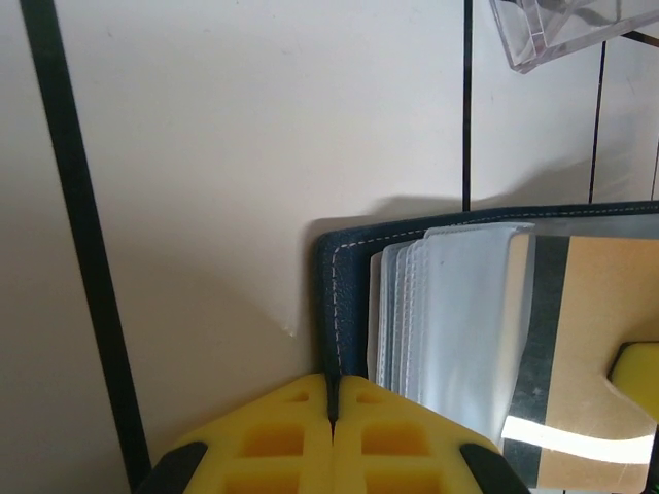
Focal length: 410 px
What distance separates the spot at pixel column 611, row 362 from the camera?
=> 12.7 cm
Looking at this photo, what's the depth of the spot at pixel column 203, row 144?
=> 7.0 cm
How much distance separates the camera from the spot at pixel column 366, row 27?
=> 8.8 cm
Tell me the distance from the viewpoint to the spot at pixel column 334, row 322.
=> 9.0 cm
